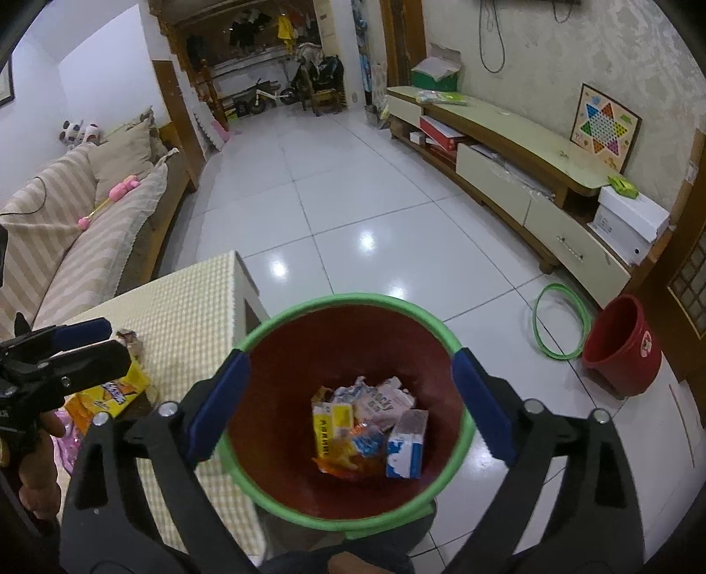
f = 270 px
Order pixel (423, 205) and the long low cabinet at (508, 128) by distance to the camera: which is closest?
the long low cabinet at (508, 128)
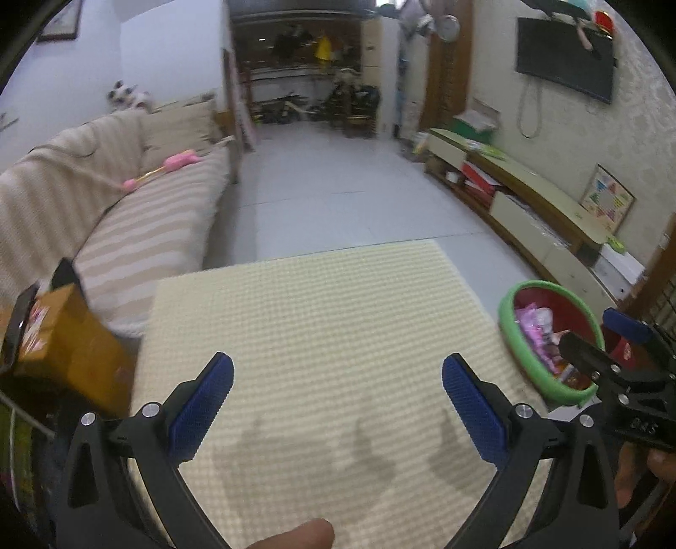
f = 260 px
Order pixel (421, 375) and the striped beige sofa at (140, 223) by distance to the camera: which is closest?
pixel (421, 375)
